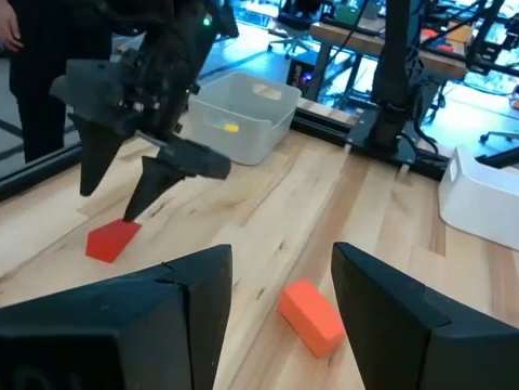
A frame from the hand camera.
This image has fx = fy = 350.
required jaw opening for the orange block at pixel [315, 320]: 38 millimetres
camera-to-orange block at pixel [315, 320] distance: 305 millimetres
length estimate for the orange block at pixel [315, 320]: 65 millimetres
